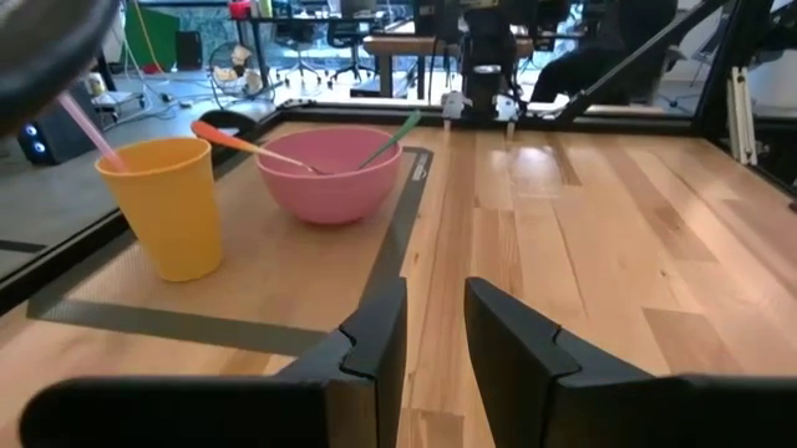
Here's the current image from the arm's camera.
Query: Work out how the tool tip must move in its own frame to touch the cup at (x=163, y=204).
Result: In the end effector's own frame, reaching the cup at (x=163, y=204) takes a move of 7.5 in left, 1.3 in down and 7.7 in forward.
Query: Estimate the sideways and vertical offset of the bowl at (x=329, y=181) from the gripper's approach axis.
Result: Move the gripper 3.0 in left and 1.1 in down.
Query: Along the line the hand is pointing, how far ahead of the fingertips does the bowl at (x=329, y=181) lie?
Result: Approx. 10.2 in.
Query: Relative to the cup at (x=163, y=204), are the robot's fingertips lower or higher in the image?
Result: The robot's fingertips are lower in the image.
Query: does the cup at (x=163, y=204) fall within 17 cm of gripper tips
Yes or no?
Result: No
